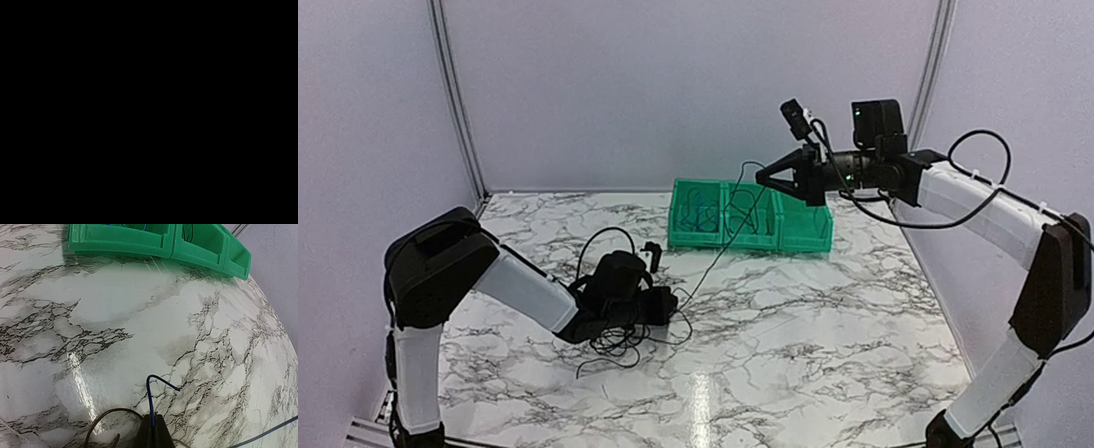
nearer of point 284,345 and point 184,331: Point 184,331.
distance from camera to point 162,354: 140 millimetres.
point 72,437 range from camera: 80 millimetres.
